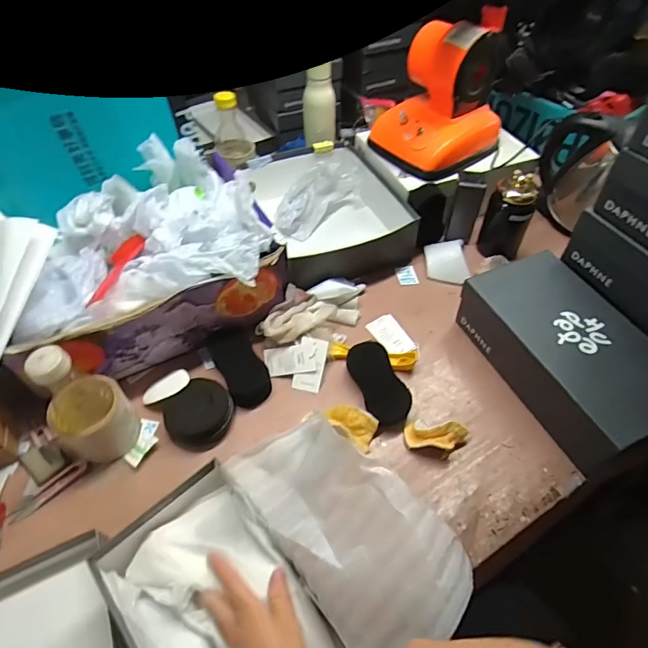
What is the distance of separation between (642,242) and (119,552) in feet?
2.362

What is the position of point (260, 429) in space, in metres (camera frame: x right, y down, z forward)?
(-0.090, 0.149, 0.628)

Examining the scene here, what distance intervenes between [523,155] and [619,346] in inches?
17.96

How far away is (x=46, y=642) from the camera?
469 millimetres

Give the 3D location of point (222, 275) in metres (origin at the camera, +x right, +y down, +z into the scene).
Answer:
(-0.139, -0.067, 0.606)

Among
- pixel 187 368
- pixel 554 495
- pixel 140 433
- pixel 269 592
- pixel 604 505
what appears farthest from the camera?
pixel 604 505

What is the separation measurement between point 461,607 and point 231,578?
0.216m

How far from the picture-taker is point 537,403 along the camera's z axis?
61.2cm

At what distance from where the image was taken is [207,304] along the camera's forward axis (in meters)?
0.631

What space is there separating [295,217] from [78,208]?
0.365 metres

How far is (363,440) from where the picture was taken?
0.608 metres

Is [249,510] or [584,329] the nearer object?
[249,510]

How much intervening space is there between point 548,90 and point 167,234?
0.810m

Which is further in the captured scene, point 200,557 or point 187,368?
point 187,368

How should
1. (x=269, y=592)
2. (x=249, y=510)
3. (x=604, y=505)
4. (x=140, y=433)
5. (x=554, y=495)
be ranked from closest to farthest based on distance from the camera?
(x=269, y=592) → (x=249, y=510) → (x=554, y=495) → (x=140, y=433) → (x=604, y=505)

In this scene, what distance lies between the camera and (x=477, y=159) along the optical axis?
84.1cm

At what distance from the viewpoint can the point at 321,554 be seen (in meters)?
0.426

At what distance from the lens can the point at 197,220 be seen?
677 millimetres

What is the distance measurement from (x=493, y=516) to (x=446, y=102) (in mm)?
661

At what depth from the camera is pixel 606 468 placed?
55.5cm

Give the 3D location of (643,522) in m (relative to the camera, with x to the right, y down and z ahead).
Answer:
(0.725, 0.450, 1.009)

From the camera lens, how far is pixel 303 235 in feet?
2.813

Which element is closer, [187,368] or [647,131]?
[647,131]
